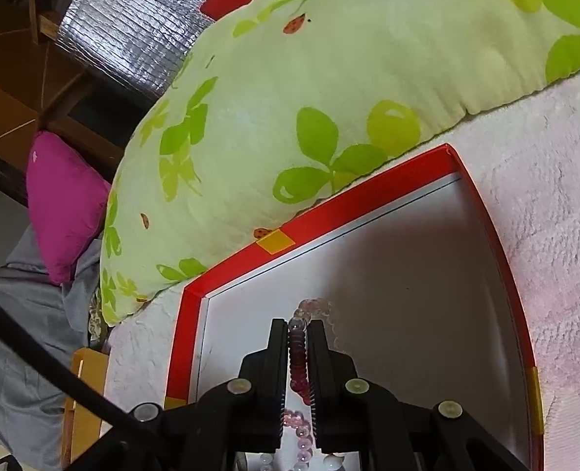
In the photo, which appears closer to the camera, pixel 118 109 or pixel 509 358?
pixel 509 358

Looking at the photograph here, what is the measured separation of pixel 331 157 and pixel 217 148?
0.303ft

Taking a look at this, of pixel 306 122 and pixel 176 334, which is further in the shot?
pixel 176 334

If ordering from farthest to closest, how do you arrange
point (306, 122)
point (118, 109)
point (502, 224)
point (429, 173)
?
point (118, 109) → point (306, 122) → point (429, 173) → point (502, 224)

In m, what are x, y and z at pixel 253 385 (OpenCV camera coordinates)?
(-0.011, 0.043, 0.079)

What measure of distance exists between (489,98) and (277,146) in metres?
0.148

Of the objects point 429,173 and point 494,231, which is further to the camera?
point 429,173

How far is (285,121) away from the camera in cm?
19.2

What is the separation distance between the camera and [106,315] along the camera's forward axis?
0.502m

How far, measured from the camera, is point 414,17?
12.9cm

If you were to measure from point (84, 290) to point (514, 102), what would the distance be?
0.837 meters

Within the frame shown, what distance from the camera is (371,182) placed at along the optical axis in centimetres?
16.8

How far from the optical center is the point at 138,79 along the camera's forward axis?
74.5cm

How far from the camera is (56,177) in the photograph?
0.618 metres

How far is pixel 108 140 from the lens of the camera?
0.752 meters

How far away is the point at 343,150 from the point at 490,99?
0.349 ft

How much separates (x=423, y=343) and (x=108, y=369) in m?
0.614

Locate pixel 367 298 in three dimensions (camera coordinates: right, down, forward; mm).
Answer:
(43, 36, 163)

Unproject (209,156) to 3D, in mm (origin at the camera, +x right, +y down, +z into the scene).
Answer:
(-67, -65, 238)

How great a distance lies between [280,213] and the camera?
242 millimetres

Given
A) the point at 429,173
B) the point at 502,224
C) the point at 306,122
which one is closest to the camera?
the point at 502,224

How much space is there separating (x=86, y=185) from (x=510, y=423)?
2.759 feet

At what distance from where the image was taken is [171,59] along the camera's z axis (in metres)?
0.704
